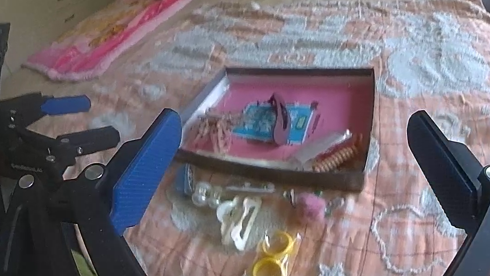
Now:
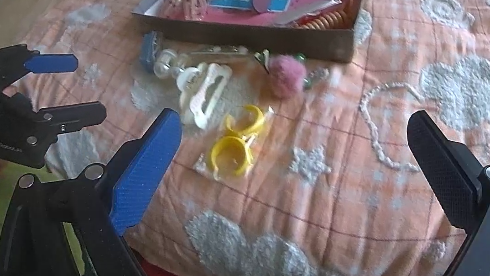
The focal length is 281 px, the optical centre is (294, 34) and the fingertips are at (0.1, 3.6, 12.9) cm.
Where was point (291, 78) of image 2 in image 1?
[314, 212]
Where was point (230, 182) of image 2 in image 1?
out of view
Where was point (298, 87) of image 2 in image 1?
[320, 217]
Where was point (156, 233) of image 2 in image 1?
out of view
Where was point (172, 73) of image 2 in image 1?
[209, 203]
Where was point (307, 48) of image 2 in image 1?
[325, 182]
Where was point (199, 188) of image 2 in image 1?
out of view
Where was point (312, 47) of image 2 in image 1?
[330, 181]
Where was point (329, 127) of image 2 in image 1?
[346, 247]
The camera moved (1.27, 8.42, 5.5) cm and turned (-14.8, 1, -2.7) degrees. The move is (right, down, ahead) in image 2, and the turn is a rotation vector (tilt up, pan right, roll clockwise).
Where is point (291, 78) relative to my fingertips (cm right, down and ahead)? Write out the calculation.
In image 1: (314, 212)
Lens distortion: too large to triangulate
Depth by eye ≈ 25.5 cm
Right of the camera = (x - centre x) × depth / focal length = (291 - 294) × 25.5 / 281 = -0.3 cm
Down from the camera = (y - centre y) × depth / focal length = (78 - 34) × 25.5 / 281 = 4.0 cm
From the fingertips = (right, down, depth) - fingertips = (-0.3, 4.0, 25.5) - (0.1, 3.6, 12.9) = (-0.4, 0.4, 12.6) cm
Between the fingers? no
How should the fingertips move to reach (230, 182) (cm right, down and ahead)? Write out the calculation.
In image 1: out of view, so can't triangulate
Depth by eye ≈ 20.9 cm
Right of the camera ≈ -5.4 cm
Down from the camera ≈ 12.4 cm
From the fingertips = (right, down, depth) - fingertips = (-5.4, 12.4, 20.9) - (0.1, 3.6, 12.9) = (-5.5, 8.8, 8.0) cm
Between the fingers? no
